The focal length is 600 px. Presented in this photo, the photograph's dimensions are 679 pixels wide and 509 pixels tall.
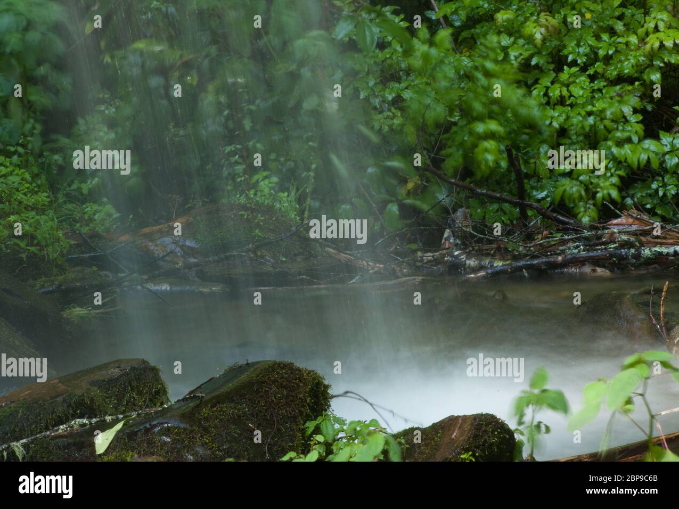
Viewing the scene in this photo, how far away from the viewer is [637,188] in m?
4.47

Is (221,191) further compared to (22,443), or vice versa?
(221,191)

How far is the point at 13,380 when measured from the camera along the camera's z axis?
2.65 m

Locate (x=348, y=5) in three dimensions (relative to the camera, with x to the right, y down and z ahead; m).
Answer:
(0.07, -2.06, 4.92)

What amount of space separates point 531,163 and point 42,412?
3883mm

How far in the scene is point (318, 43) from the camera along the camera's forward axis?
4.69 meters

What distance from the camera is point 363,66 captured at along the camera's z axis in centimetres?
490

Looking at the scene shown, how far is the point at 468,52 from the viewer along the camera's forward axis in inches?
197

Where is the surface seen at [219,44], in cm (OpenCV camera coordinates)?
(-107, -187, 529)

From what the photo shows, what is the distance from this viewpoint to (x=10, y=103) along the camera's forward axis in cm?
518

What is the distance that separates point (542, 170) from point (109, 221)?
3.64 meters

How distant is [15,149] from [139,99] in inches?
45.3

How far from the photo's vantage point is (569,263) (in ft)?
12.7

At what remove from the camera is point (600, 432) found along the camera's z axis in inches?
76.4

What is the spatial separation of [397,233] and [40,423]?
3.44 m

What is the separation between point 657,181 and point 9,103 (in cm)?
532

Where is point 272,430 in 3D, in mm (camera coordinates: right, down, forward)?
(-171, 451, 1525)

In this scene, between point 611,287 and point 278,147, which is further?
point 278,147

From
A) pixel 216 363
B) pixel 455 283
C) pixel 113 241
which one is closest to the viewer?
pixel 216 363

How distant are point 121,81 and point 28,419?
446 centimetres

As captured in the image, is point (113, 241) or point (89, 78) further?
point (89, 78)

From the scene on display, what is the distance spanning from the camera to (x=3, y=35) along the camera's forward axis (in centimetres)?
499

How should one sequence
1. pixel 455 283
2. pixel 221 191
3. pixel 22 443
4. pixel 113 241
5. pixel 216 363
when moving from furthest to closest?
pixel 221 191 → pixel 113 241 → pixel 455 283 → pixel 216 363 → pixel 22 443
